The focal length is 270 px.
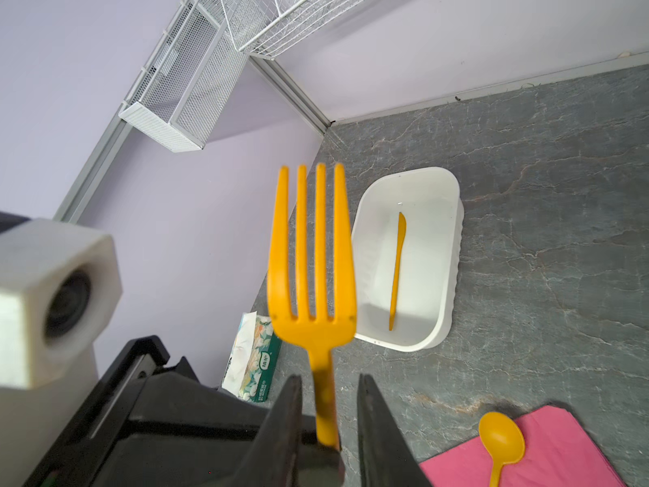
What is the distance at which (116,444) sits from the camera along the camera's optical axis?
99mm

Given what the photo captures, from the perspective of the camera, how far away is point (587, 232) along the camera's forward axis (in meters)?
0.305

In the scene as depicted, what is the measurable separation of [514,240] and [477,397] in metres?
0.187

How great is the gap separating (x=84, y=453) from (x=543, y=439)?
0.363 m

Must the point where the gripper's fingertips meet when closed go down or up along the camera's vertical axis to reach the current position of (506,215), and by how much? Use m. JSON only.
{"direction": "up", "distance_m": 0.083}

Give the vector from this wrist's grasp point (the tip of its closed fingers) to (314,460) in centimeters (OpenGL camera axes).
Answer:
(-0.4, -2.6, -0.5)

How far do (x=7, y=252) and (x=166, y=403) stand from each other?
73mm

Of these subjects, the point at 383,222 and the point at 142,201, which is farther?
the point at 142,201

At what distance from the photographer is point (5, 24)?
0.400 meters

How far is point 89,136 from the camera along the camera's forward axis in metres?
0.474

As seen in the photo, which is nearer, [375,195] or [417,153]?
[375,195]

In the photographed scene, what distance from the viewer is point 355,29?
48.7cm

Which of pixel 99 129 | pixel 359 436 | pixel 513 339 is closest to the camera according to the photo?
pixel 359 436

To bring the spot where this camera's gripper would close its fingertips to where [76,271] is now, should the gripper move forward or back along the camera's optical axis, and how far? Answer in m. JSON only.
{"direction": "back", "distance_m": 0.018}

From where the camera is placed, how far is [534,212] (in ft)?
1.137

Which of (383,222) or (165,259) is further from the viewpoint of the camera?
(165,259)

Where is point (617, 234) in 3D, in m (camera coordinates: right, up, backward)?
(0.315, 0.009, -0.287)

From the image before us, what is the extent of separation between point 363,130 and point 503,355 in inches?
19.99

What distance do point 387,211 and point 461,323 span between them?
0.692 ft

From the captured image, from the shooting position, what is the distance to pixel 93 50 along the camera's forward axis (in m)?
0.462

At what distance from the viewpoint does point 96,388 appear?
11.8cm

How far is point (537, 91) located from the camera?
397mm

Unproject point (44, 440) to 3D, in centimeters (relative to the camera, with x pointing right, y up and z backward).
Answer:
(-9.3, -6.1, -9.4)

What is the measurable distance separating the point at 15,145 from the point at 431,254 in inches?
25.83

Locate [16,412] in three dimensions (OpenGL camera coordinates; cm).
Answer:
(-8.7, -4.4, -8.0)

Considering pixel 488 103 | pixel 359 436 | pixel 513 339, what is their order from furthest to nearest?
pixel 488 103, pixel 513 339, pixel 359 436

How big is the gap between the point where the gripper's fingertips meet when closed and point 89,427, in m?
0.092
